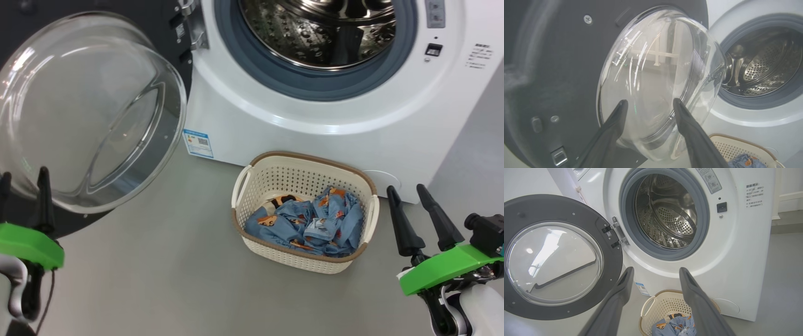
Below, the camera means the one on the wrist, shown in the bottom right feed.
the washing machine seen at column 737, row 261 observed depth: 30.4 cm
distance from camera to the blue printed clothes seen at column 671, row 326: 44.2 cm
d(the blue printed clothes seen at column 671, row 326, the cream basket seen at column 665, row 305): 11.5 cm
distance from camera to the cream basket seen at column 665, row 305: 55.1 cm
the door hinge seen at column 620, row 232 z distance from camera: 49.7 cm
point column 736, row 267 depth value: 31.5 cm
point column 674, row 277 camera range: 48.2 cm
